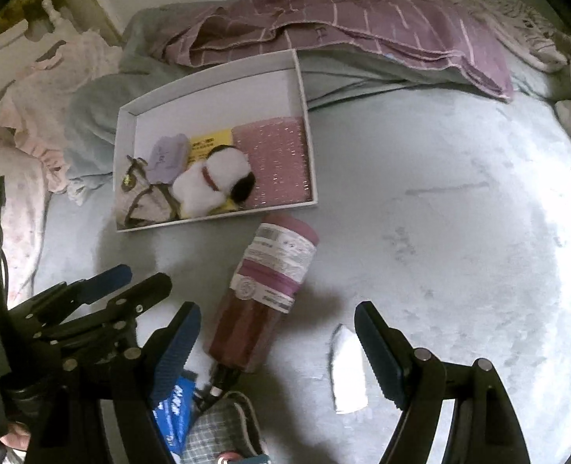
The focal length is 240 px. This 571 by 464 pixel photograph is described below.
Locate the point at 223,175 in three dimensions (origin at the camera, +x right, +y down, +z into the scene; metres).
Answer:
(-0.058, -0.054, 0.218)

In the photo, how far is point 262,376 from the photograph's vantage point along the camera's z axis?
0.612ft

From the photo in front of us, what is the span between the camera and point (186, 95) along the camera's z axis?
0.920ft

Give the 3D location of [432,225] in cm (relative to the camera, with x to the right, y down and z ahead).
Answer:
(15.0, -0.8, 21.3)

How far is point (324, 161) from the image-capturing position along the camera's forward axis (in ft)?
0.90

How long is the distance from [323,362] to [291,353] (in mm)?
30

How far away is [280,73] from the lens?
0.856ft

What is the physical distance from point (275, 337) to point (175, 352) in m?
0.14

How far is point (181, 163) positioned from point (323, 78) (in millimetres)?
213

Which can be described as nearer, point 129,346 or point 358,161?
point 129,346

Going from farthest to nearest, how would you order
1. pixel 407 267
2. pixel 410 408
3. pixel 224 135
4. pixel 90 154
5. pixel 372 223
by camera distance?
1. pixel 90 154
2. pixel 224 135
3. pixel 372 223
4. pixel 407 267
5. pixel 410 408

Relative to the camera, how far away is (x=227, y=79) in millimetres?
265

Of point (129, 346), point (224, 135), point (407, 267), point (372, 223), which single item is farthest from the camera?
point (224, 135)

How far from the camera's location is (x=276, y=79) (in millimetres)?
262

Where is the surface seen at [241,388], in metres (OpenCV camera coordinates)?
(-0.040, 0.144, 0.184)

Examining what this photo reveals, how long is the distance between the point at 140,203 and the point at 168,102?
0.16m

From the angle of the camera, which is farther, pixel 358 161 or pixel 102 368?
pixel 358 161

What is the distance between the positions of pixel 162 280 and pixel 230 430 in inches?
5.06

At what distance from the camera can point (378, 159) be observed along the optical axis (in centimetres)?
25.9

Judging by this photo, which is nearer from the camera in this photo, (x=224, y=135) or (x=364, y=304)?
(x=364, y=304)

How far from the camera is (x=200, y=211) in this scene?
0.722ft

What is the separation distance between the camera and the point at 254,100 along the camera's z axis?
266mm

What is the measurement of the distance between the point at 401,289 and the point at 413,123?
230 millimetres
